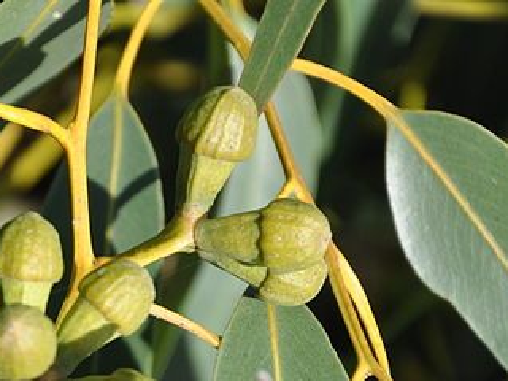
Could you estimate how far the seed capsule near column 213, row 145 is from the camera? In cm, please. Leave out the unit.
32.2
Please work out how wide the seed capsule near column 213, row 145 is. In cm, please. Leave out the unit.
1.0
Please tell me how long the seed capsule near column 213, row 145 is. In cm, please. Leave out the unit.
1.8
